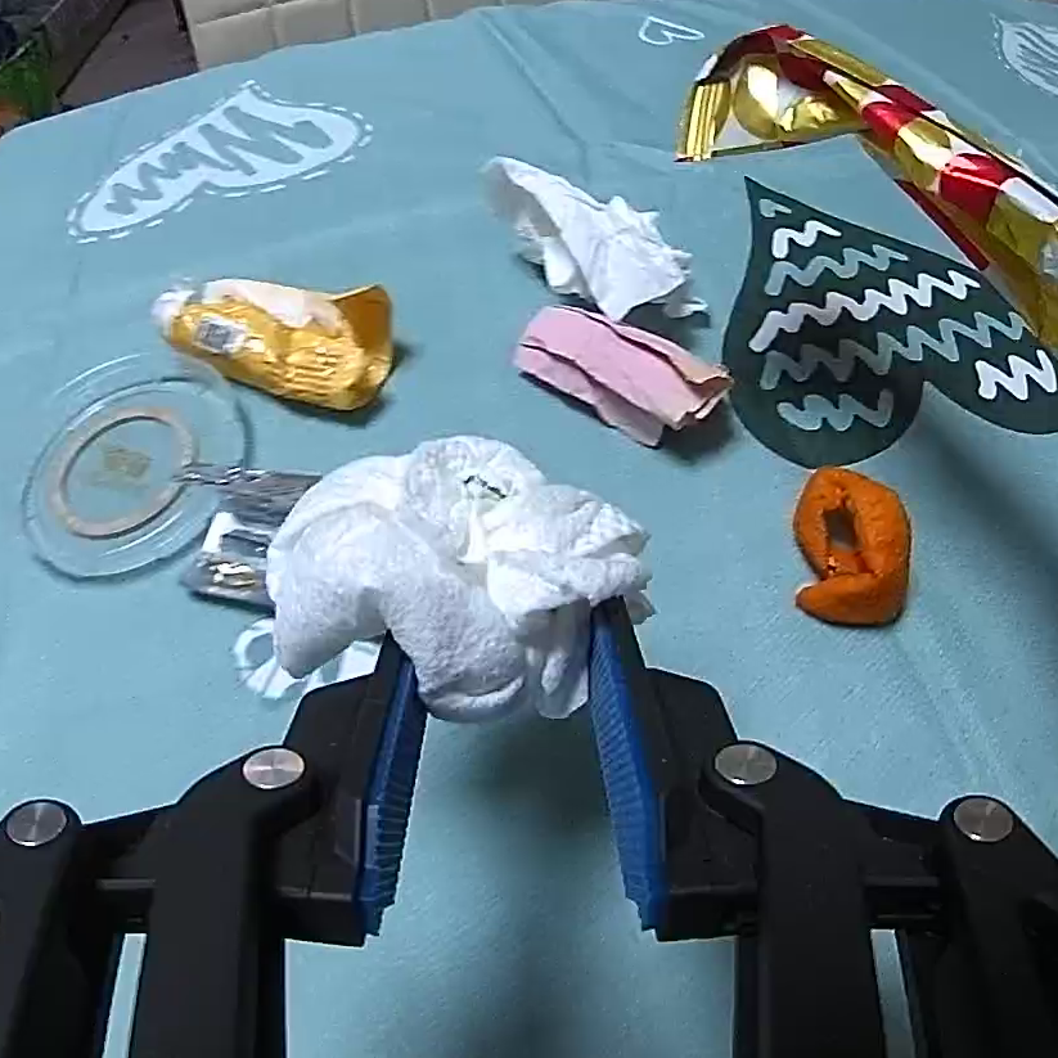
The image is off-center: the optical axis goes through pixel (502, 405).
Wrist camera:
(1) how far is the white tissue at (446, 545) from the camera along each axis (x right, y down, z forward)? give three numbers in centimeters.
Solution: (-0.9, 1.8, 10.8)
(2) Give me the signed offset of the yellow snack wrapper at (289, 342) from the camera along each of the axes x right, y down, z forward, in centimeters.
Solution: (-7.1, -2.5, 25.0)
